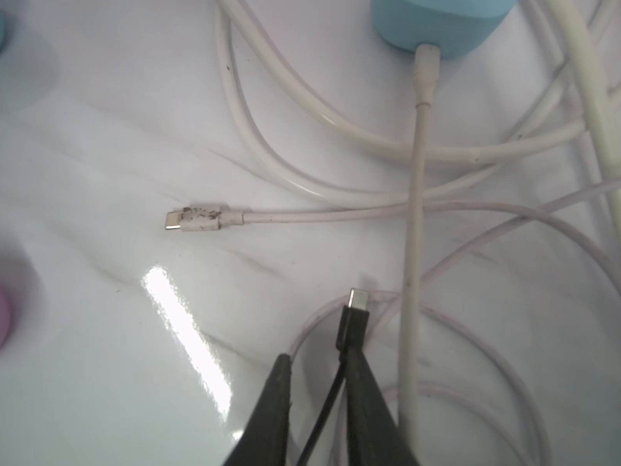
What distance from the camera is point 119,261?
113 millimetres

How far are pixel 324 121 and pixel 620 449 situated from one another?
182 millimetres

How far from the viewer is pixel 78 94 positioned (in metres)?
0.12

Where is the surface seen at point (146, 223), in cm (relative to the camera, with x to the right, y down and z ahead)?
(-7.2, -0.4, 11.4)

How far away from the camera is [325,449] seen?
0.362 feet

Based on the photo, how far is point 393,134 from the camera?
12.0cm

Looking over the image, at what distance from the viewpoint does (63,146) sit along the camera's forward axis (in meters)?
0.12

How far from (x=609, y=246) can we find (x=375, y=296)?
110 millimetres

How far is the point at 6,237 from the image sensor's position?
0.11 m

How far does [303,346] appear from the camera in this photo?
0.11 m

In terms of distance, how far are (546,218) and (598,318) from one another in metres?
0.05

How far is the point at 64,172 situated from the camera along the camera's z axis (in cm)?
11.4

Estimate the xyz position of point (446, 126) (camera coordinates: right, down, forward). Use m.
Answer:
(0.064, -0.047, 0.121)

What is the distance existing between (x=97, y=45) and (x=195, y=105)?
0.06 metres

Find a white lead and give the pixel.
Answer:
(415,202)
